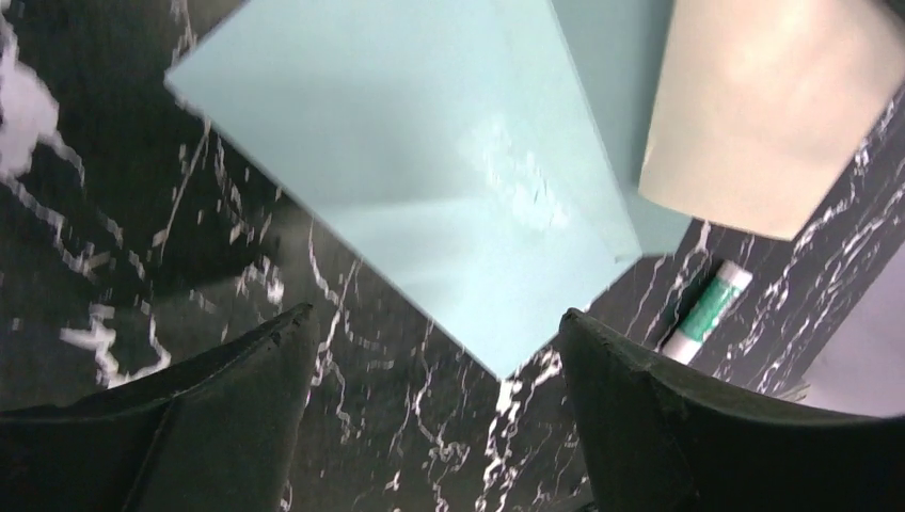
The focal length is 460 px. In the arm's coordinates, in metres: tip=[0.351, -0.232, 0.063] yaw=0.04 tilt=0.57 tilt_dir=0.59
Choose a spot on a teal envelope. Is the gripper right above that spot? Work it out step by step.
Teal envelope: pixel (407, 107)
Going straight down, the gripper lands at: (384, 250)
Error right in the image ~ 0.011 m
Error up in the image ~ 0.055 m
Image right, in the arm's axes = (cos(yaw), sin(yaw)) = (cos(0.04), sin(0.04)) = (0.999, 0.040)
Image up, in the arm's axes = (-sin(yaw), cos(yaw)) = (-0.040, 0.999)
Move = error right * image right + error up * image up = 0.011 * (0.999, 0.040) + 0.055 * (-0.040, 0.999) = (0.009, 0.055) m
New position = tip + move = (0.351, -0.232) + (0.009, 0.055) = (0.360, -0.177) m
Distance to move = sqrt(0.009**2 + 0.055**2) = 0.056 m
Lined up (within 0.02 m)? 0.056 >= 0.02, so no
